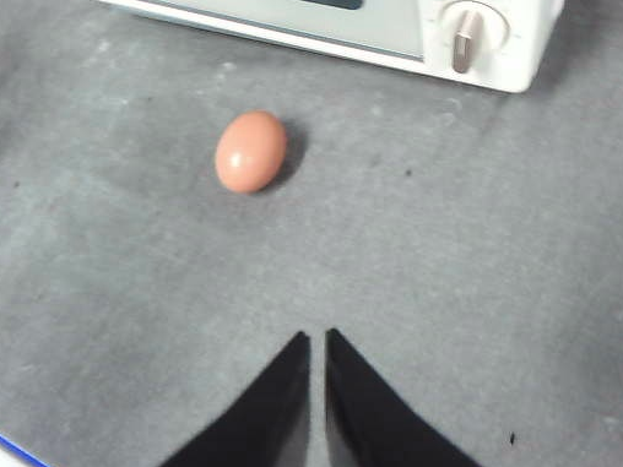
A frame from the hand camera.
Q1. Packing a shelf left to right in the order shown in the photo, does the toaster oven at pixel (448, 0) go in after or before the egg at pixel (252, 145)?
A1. After.

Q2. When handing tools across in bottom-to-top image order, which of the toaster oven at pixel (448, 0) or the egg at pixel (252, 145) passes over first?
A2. The egg.

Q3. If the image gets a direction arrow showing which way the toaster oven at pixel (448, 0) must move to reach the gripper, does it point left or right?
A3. Left.

